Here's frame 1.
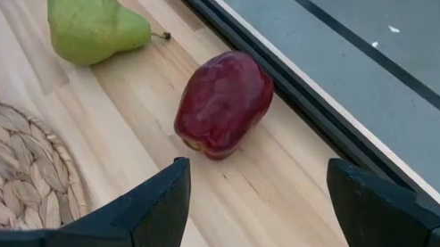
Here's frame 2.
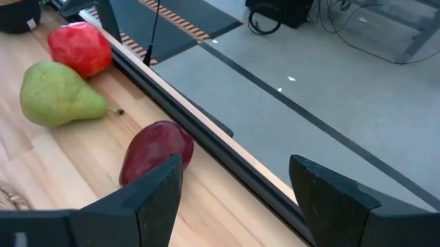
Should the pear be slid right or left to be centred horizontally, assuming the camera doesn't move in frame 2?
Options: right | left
right
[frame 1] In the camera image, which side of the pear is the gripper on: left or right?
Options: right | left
right
